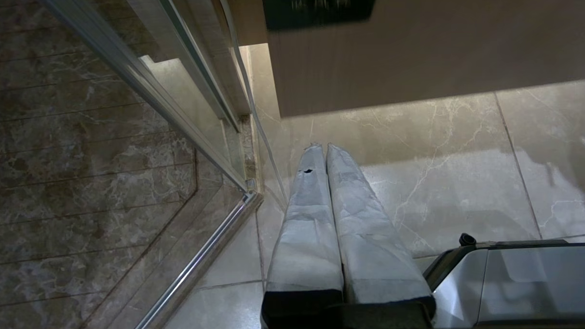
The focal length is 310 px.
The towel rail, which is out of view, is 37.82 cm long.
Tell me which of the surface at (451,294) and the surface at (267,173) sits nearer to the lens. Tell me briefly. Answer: the surface at (451,294)
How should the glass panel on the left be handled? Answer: Move it slowly and gently, without knocking the glass.
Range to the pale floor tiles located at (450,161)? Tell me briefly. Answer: I'd say 68.8 centimeters.
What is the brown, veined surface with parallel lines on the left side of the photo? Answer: It is a marble-look floor behind the glass.
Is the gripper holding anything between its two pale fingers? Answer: No, nothing visible.
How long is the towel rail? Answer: The towel rail is 37.82 cm long.
